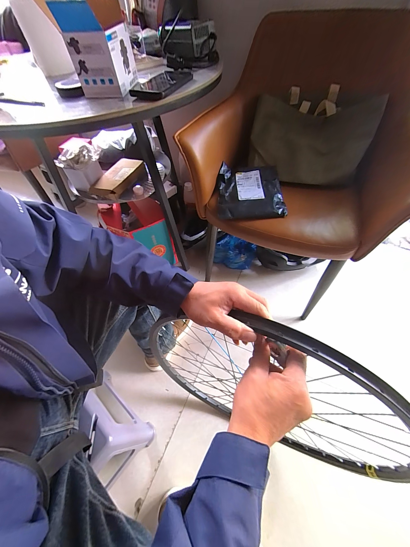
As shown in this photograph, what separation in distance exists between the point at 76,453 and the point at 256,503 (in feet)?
1.068

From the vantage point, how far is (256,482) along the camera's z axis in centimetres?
20.3

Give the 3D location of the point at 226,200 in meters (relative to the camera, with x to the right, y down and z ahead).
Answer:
(0.064, -0.213, 0.616)

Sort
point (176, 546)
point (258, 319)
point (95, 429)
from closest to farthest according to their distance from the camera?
point (176, 546) < point (258, 319) < point (95, 429)

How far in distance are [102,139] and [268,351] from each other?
0.950 meters

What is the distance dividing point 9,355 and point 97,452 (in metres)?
0.394

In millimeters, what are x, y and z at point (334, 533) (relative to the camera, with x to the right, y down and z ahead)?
(327, 656, 530)

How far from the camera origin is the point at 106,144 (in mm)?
812

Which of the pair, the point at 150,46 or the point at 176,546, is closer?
the point at 176,546

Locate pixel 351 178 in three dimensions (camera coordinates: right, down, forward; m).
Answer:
(0.424, -0.273, 0.606)

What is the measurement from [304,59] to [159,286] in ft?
2.381

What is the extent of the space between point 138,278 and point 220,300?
0.439 ft

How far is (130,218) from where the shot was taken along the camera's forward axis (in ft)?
3.030

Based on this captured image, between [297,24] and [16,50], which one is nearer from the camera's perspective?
[297,24]

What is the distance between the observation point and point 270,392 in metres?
0.254

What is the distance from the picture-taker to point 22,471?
0.224m

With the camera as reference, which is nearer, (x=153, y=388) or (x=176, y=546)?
(x=176, y=546)

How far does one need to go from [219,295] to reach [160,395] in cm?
60.4

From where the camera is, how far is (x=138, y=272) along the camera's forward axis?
1.088ft

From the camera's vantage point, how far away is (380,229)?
49.7 cm

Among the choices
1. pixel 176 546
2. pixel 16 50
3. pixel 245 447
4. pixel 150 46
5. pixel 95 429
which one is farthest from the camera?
pixel 16 50

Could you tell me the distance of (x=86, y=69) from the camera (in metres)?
0.396

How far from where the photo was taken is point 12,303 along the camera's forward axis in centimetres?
18.4
